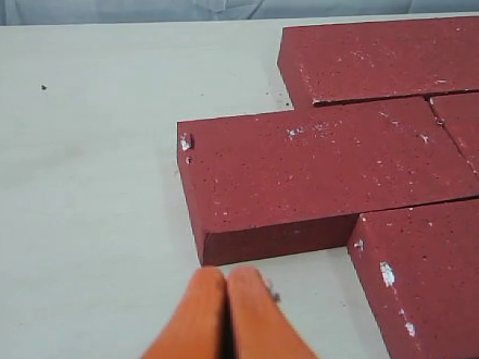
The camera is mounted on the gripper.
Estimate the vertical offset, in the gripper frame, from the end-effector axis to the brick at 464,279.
down 5.4 inches
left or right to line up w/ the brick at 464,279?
right
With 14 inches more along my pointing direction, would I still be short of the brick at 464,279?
no
